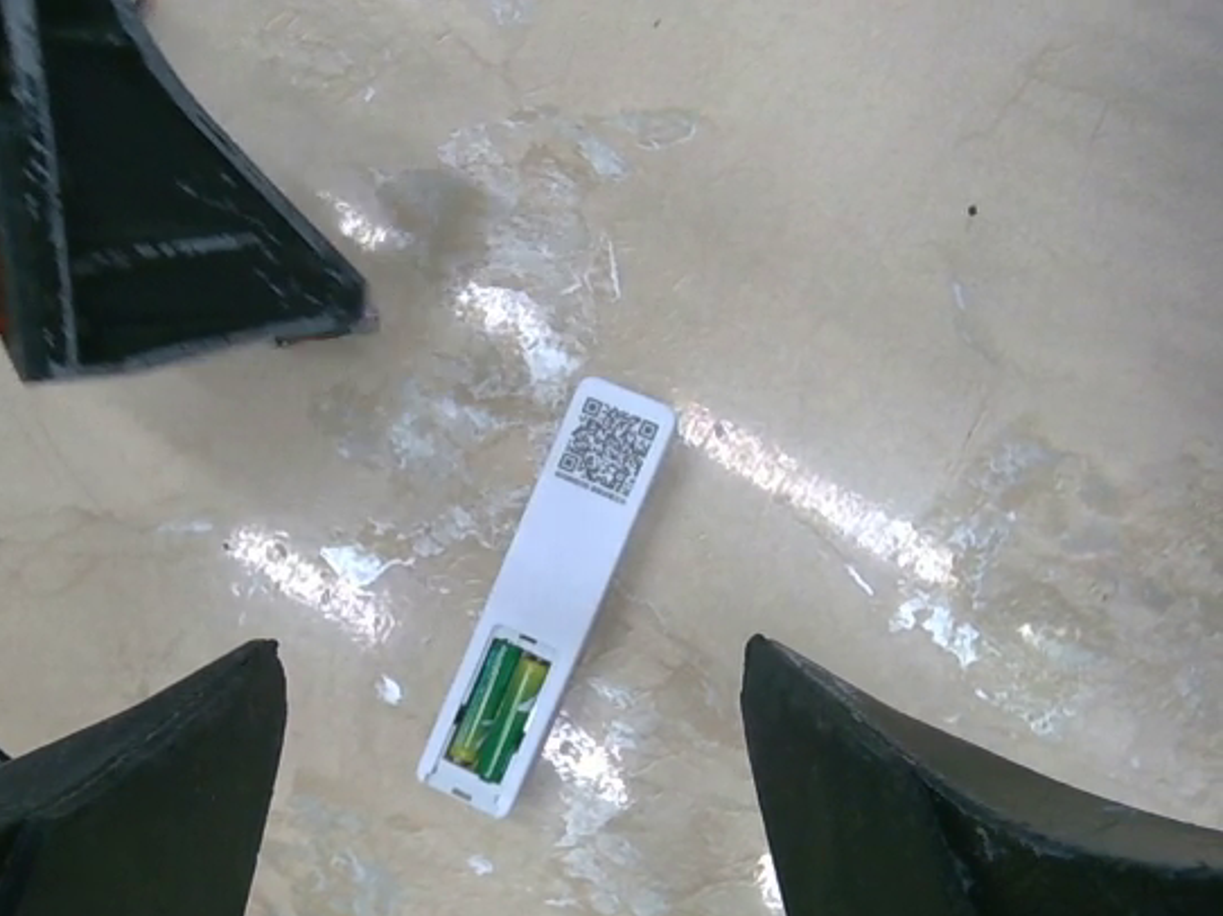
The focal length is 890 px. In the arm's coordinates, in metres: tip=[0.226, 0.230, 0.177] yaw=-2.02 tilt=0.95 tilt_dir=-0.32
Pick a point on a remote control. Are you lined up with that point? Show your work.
Remote control: at (574, 529)
Spot straight below the gripper: (594, 633)
Gap right in the picture ≈ -0.006 m
Gap up in the picture ≈ 0.035 m
Picture right, in the arm's axes = (cos(yaw), sin(yaw)) = (cos(-2.02), sin(-2.02)) = (-0.434, -0.901)
Picture up, in the arm's axes = (-sin(yaw), cos(yaw)) = (0.901, -0.434)
Move = gap right × picture right + gap up × picture up = -0.006 × (-0.434, -0.901) + 0.035 × (0.901, -0.434) = (0.034, -0.010) m
Goal = tip + move = (0.226, 0.230) + (0.034, -0.010) = (0.260, 0.220) m
Length of the move = √(0.034² + (-0.010)²) = 0.035 m
Lined up (within 0.02 m)? 0.035 ≥ 0.02, so no
